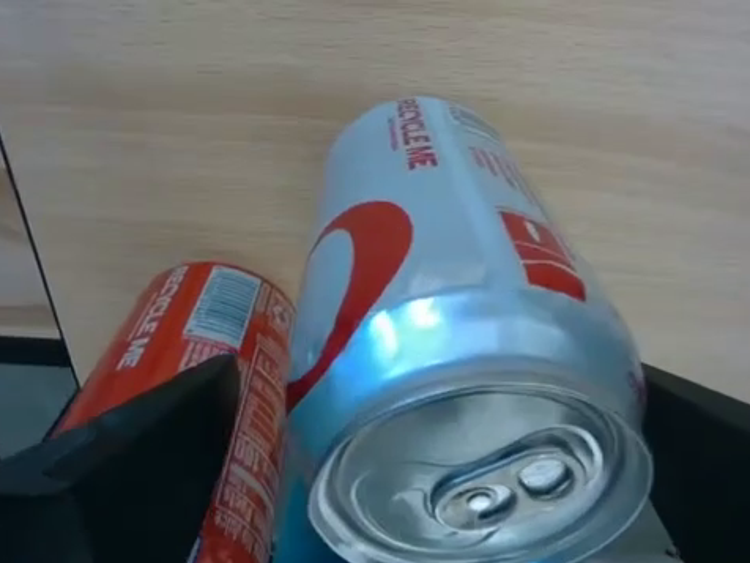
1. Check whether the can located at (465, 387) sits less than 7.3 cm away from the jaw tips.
Yes
